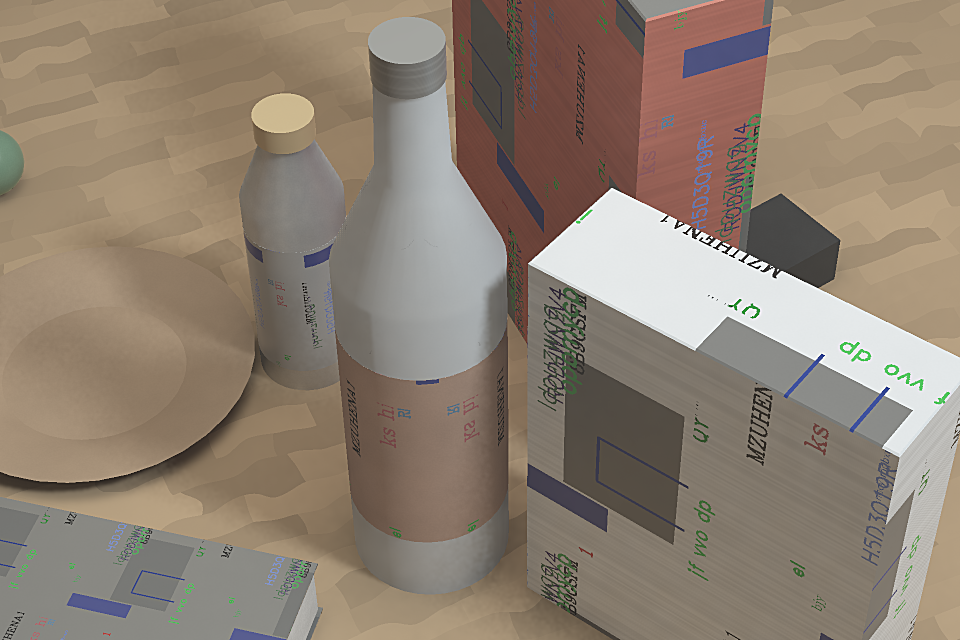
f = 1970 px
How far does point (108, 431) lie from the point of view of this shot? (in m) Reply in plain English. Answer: 1.016m.
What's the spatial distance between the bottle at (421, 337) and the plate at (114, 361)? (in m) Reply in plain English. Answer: Close to 0.288m.
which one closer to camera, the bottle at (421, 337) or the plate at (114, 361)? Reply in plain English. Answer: I'd say the bottle.
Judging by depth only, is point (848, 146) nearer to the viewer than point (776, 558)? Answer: no
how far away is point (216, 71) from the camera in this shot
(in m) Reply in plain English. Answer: I'd estimate 1.234m.
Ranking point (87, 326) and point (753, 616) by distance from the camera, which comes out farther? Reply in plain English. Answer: The farther one is point (87, 326).
